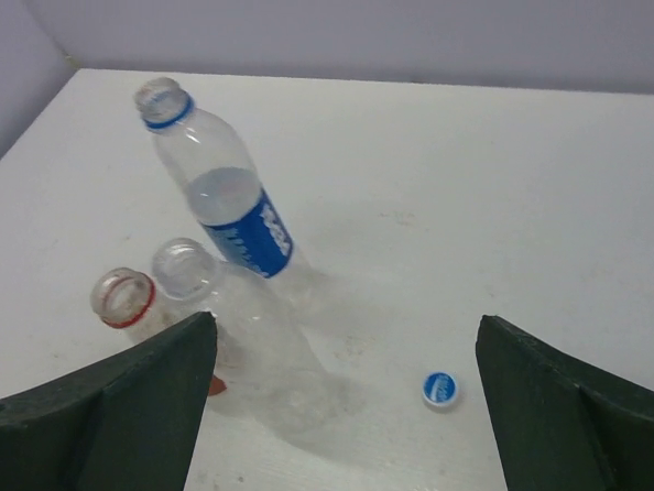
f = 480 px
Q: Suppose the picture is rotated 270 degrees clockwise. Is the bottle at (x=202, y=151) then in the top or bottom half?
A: Bottom.
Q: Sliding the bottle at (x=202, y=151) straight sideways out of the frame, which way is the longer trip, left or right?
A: Right.
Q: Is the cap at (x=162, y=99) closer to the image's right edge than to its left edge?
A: No.
